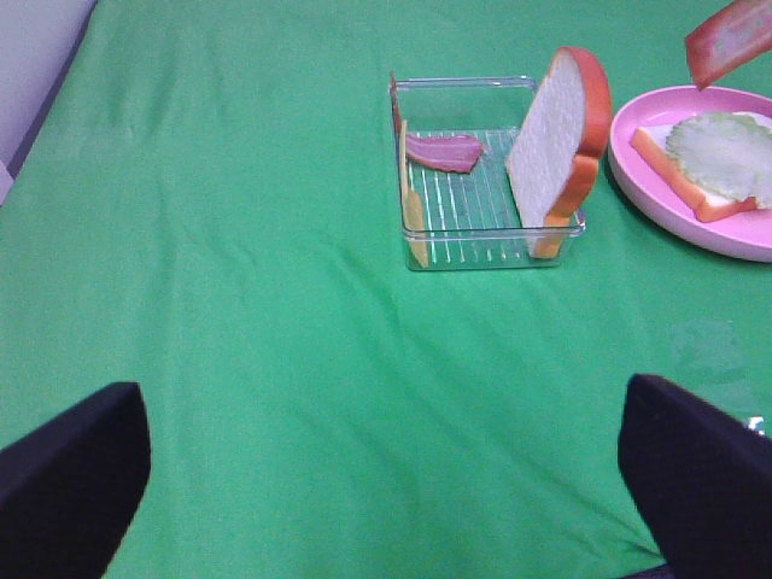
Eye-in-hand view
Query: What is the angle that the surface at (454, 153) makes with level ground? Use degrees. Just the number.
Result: 0
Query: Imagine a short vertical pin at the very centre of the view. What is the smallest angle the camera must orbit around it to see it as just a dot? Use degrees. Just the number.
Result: 37
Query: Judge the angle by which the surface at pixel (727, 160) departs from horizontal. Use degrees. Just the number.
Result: 1
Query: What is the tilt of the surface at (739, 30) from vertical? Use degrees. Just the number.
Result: 24
